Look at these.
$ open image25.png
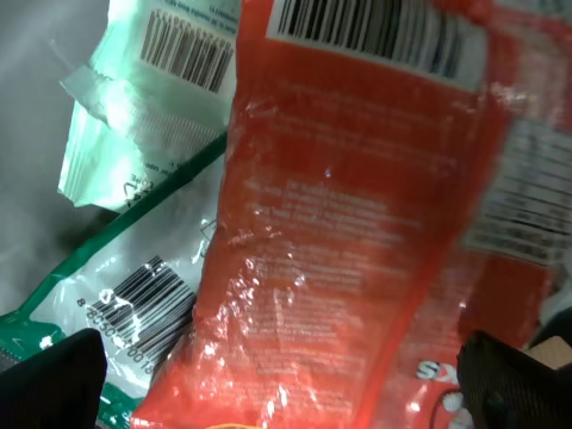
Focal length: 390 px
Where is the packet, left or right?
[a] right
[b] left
[b] left
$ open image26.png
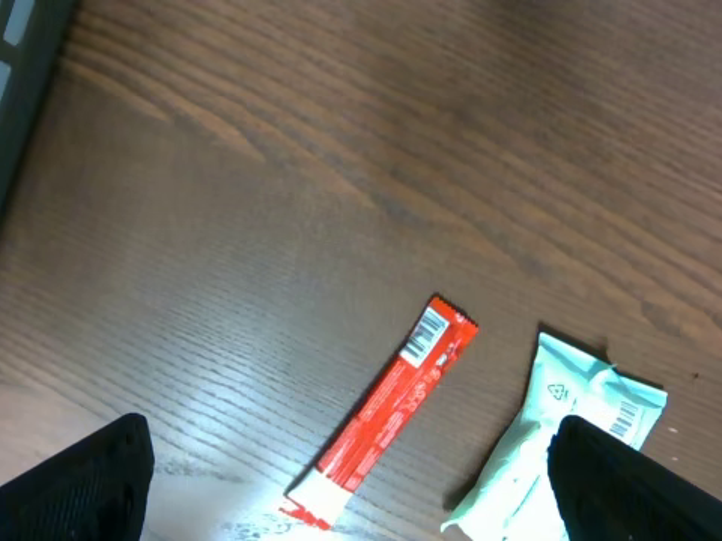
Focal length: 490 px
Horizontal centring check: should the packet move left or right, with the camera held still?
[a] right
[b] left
[b] left
